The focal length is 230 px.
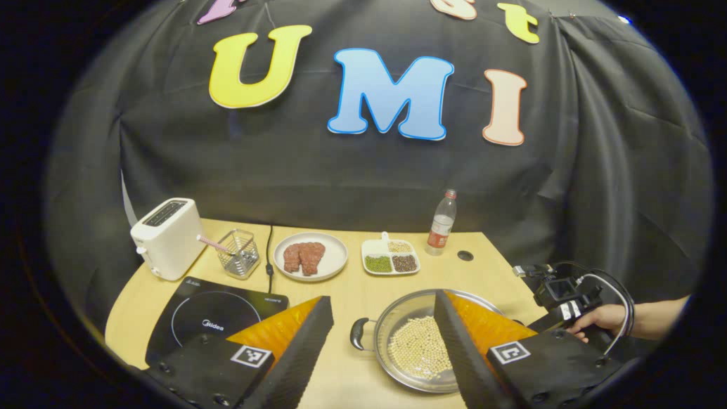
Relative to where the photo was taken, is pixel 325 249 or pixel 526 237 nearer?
pixel 325 249

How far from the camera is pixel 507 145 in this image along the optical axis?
25.62 inches

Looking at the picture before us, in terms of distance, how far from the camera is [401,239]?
30.28 inches

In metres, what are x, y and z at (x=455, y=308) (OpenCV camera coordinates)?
(0.054, 0.071, 0.113)

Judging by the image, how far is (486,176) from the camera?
715mm

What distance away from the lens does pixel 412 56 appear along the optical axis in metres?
0.521

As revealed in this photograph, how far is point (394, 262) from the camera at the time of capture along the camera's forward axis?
24.52 inches

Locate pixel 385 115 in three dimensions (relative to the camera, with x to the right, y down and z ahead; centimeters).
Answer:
(6.2, -29.4, 60.5)

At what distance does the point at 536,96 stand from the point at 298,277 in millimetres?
1046

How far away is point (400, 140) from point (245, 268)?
601 millimetres

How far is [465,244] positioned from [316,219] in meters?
0.545

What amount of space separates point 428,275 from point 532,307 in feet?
1.119

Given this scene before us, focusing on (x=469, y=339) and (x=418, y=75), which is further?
(x=418, y=75)

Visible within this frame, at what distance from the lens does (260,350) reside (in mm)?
67

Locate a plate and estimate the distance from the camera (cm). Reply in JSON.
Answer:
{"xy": [333, 261], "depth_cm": 62.2}

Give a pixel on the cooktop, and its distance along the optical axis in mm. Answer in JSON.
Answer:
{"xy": [207, 320], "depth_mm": 306}

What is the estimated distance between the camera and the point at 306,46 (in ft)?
1.613

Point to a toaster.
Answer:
[165, 237]

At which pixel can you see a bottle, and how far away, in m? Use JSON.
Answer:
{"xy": [441, 223], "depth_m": 0.646}

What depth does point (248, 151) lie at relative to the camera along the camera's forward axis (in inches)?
25.12

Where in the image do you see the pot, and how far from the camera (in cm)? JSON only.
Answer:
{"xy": [418, 347], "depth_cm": 35.9}

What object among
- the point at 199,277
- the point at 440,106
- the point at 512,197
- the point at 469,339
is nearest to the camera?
the point at 469,339
